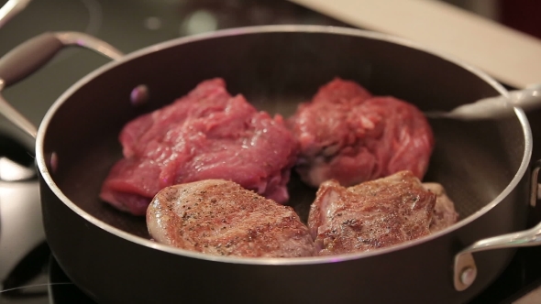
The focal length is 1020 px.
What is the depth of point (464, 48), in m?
0.717
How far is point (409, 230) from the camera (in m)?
0.525
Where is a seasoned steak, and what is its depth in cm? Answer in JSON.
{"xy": [201, 148], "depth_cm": 60.8}
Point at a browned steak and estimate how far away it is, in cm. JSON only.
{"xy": [226, 222], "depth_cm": 52.5}
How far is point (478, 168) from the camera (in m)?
0.632
